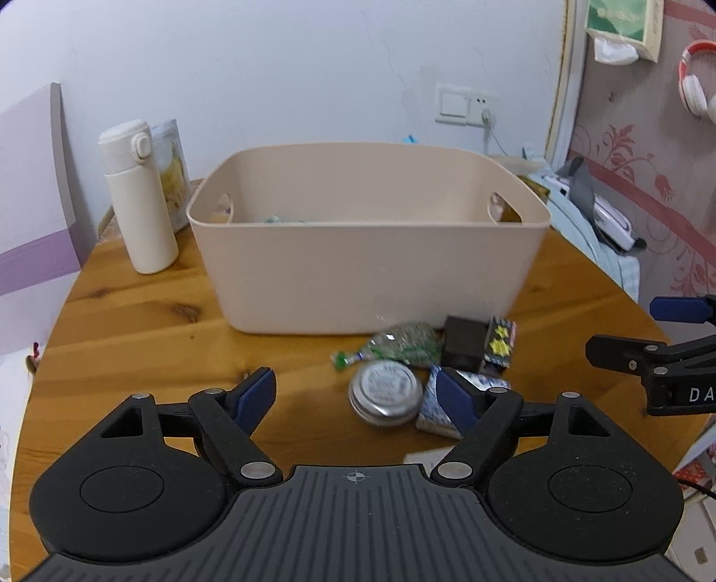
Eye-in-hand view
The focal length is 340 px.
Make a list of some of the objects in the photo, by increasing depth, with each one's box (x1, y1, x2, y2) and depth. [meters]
1. beige plastic bin: [187, 143, 550, 334]; 0.205 m
2. green plastic bottle: [332, 322, 442, 370]; 0.237 m
3. white thermos bottle: [98, 120, 178, 274]; 0.271 m
4. white power outlet: [435, 84, 501, 127]; 0.641 m

